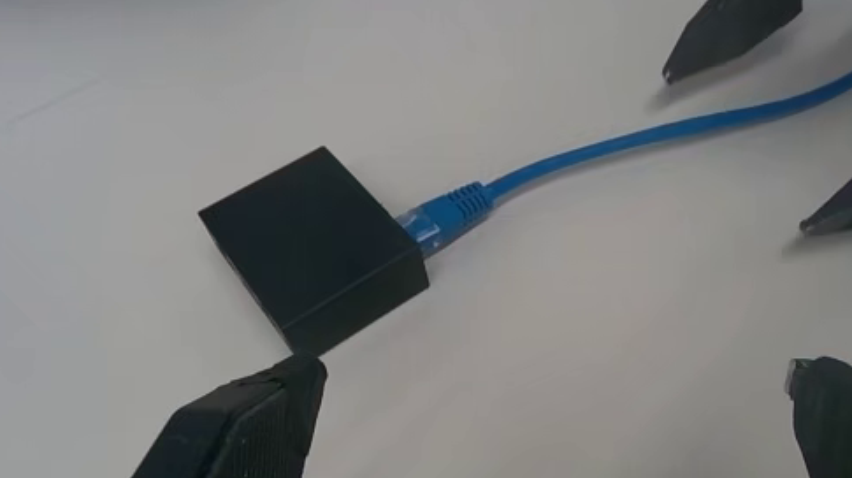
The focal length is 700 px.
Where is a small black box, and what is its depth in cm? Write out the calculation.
Position in the image: (327, 262)
Edge pixels: (250, 290), (380, 207)
Size in pixels = sqrt((380 - 250)^2 + (290 - 207)^2) = 154 px
Physical size: about 4.6 cm
Distance from the camera = focal length * physical size / size in pixels = 700 * 4.6 / 154 = 20.9 cm
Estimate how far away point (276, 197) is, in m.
0.217
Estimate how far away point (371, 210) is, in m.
0.212
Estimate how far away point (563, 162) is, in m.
0.234
